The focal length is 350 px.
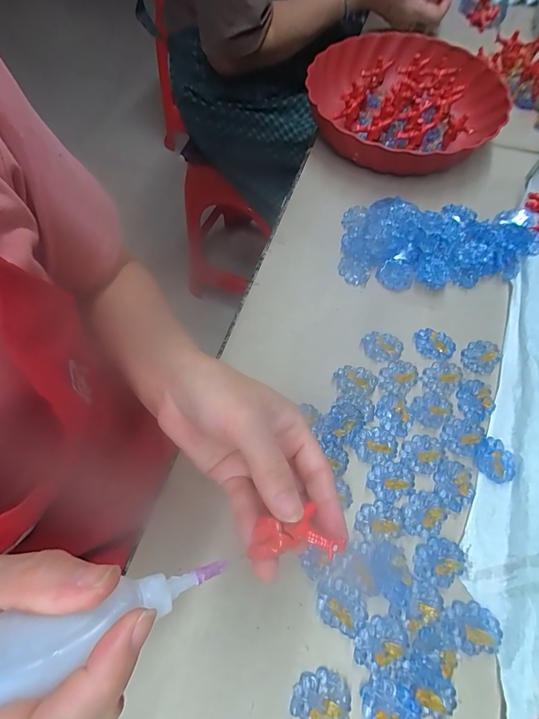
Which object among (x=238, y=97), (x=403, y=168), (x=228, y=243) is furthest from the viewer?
(x=228, y=243)

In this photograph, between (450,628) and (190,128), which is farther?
(190,128)

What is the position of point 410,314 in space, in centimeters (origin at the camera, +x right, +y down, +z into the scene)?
(14.1, -4.4, 35.3)

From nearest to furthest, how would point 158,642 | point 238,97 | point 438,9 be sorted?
point 158,642 < point 438,9 < point 238,97

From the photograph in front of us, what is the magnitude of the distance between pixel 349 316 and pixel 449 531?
8.09 inches

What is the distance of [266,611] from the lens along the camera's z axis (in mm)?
247

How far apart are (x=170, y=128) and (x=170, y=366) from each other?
166.3 cm

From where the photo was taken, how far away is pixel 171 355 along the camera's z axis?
22.0cm

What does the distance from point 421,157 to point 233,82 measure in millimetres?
424

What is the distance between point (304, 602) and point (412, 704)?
0.282 feet

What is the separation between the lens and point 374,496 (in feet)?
0.92

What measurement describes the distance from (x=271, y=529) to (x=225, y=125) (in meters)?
0.71

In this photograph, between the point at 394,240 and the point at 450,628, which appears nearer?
the point at 450,628

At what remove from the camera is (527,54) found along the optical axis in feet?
1.62

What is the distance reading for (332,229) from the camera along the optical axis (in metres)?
0.41

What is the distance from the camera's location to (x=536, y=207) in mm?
394

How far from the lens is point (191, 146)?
768mm

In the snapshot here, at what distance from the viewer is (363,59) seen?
1.523 ft

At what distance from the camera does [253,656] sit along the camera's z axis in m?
0.23

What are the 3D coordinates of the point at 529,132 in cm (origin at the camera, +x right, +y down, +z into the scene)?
(34.2, -29.7, 47.7)

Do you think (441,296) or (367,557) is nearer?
(367,557)

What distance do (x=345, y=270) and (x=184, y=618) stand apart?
344 mm

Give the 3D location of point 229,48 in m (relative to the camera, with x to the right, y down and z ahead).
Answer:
(-0.059, -0.457, 0.532)
